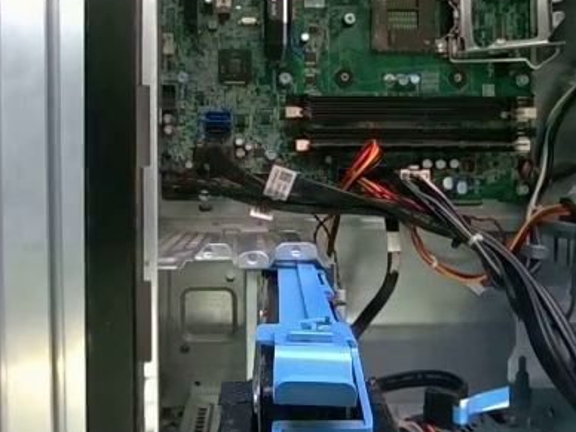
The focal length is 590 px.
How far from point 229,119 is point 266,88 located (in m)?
0.032

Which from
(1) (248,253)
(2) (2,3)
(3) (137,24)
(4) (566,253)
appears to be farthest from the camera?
(2) (2,3)

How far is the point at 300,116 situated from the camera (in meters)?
0.367

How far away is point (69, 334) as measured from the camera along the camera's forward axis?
39.5 centimetres

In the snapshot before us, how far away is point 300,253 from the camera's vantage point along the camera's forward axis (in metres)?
0.236

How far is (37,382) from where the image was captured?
397 millimetres

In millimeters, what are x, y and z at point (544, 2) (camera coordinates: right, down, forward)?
(160, -133, 362)

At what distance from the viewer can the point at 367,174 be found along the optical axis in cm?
35.1

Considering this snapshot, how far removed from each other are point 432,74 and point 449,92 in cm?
1.6

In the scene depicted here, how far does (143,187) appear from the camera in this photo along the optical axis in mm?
227

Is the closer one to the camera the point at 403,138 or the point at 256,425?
the point at 256,425

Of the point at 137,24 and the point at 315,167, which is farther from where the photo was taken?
the point at 315,167

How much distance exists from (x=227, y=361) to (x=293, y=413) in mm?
284

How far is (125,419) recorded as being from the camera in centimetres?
22.7

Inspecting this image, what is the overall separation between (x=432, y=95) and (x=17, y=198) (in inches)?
11.14

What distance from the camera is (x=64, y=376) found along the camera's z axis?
1.305 ft

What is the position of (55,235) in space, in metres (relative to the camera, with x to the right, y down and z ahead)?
(-0.156, 0.013, 0.390)

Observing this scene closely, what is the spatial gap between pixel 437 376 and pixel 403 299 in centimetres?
13.0

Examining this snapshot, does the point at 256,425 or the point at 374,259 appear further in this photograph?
the point at 374,259

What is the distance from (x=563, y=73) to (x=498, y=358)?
0.200 metres

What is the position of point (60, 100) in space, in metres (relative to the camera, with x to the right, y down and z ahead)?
(-0.152, -0.077, 0.384)

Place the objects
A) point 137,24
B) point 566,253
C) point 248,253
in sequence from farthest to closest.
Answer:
point 566,253
point 248,253
point 137,24

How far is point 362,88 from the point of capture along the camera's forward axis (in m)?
0.381
